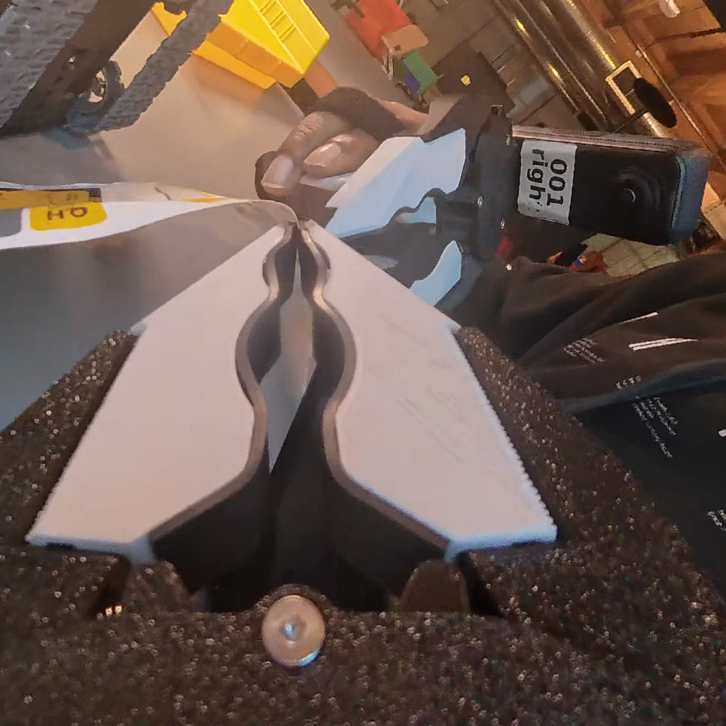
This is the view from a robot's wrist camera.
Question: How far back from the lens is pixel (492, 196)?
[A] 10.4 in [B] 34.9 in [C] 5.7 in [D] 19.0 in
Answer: A

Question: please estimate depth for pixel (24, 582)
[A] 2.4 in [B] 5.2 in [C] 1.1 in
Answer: A

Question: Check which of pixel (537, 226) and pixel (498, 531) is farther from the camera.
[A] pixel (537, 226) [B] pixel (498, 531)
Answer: A

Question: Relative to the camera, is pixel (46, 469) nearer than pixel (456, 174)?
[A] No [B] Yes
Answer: B

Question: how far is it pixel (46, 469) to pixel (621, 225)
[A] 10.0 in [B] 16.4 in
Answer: A

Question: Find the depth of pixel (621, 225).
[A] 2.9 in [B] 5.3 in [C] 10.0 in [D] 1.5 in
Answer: C

